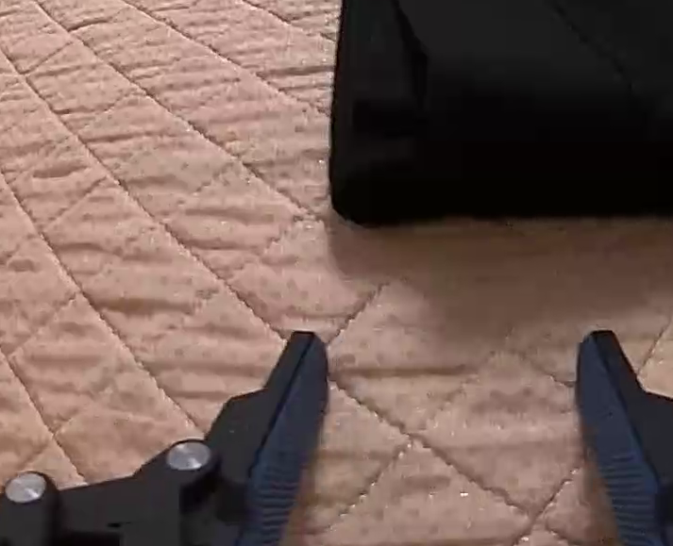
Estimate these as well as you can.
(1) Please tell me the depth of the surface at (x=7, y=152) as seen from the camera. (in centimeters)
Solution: The camera is 18.7 centimetres from the surface at (x=7, y=152).
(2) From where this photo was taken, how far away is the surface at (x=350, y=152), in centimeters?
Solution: Close to 14.0 centimetres.
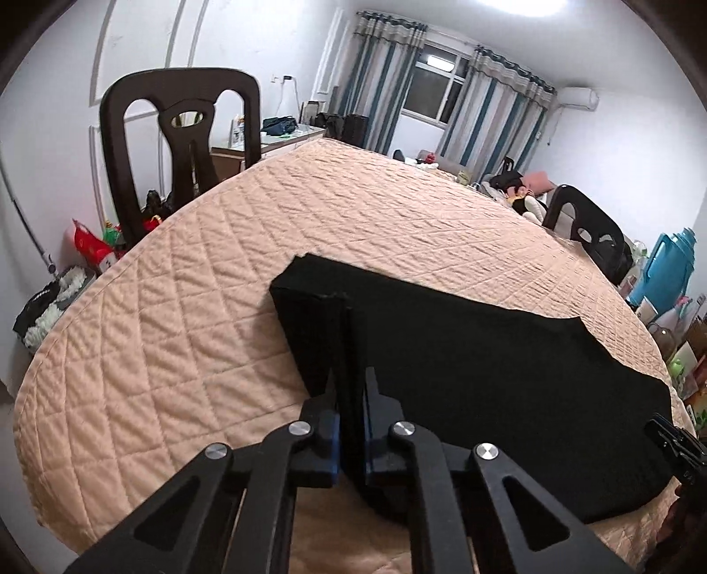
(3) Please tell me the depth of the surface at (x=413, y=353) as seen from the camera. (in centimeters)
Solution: The camera is 16.2 centimetres from the surface at (x=413, y=353).
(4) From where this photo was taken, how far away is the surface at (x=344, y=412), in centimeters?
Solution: Close to 9.2 centimetres.
